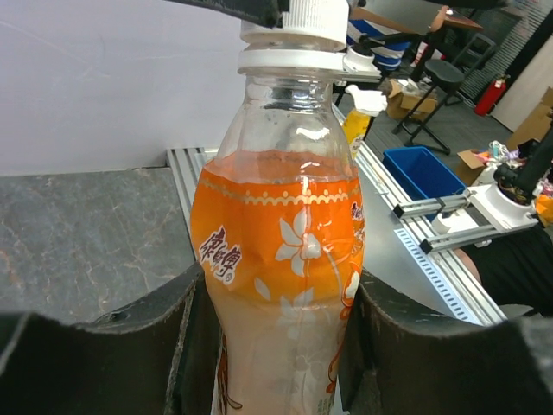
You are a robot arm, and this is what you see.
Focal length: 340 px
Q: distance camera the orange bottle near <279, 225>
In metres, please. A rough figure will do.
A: 0.08m.
